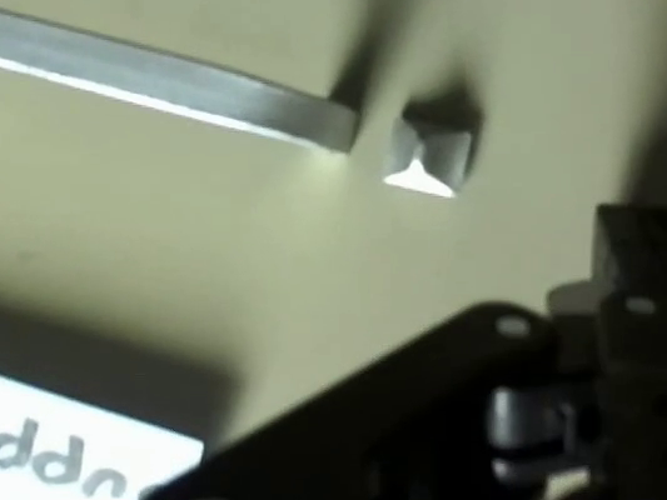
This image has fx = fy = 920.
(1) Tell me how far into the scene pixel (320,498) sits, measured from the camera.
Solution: 9.2 centimetres
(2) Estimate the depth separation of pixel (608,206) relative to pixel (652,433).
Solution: 6.9 centimetres
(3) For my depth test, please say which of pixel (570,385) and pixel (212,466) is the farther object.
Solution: Pixel (570,385)
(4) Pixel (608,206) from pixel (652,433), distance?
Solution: 7.6 centimetres
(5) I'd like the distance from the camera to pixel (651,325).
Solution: 11.6 centimetres
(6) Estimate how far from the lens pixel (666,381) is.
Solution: 9.9 centimetres
